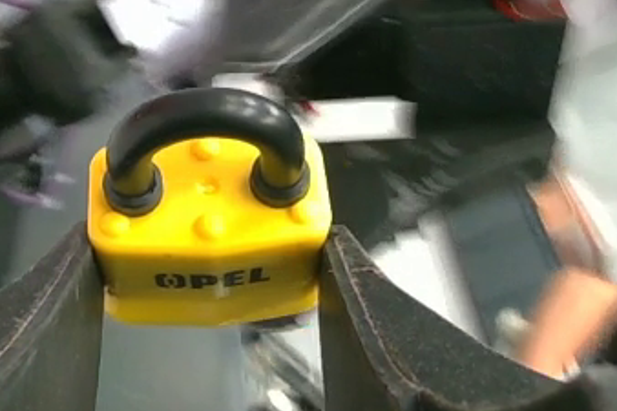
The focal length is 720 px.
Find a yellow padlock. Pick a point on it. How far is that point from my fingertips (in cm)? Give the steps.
Where the fingertips would meet: at (215, 237), depth ≈ 14.9 cm
Yellow padlock: at (207, 201), depth ≈ 12.8 cm
Forward = object depth - fingertip depth = 12.8 - 14.9 = -2.1 cm
Right of the fingertips ≈ -0.1 cm
Down from the fingertips ≈ -0.9 cm
Total distance = √(forward² + right² + down²) = √((-2.1)² + (-0.1)² + (-0.9)²) = 2.3 cm
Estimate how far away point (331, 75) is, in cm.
24.3
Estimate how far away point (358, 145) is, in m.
0.232
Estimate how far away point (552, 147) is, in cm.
23.5
